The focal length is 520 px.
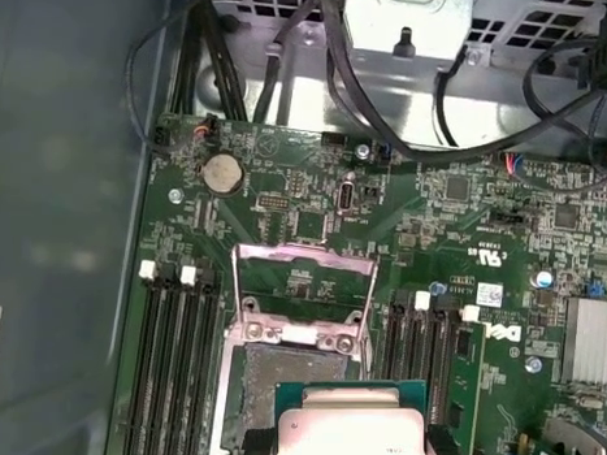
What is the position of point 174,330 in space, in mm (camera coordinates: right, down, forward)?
(-66, 53, 265)

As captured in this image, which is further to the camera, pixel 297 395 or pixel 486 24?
pixel 486 24

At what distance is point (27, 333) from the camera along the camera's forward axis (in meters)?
0.184

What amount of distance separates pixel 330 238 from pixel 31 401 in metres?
0.151

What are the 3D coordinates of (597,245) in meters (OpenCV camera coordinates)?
(0.153, 0.009, 0.263)

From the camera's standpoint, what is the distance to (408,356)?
256 millimetres

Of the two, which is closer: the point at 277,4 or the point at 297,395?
the point at 297,395

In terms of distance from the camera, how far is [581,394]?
0.254 m

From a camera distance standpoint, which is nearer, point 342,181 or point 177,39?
point 342,181

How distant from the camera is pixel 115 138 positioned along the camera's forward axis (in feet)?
0.774

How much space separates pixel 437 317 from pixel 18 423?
0.183m

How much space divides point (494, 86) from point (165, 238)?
7.85 inches

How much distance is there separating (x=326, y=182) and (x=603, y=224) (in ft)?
0.482

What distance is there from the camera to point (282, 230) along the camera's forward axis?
27.0 centimetres

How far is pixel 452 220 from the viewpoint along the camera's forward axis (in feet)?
0.878

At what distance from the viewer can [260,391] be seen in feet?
0.849

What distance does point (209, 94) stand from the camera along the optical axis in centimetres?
29.6
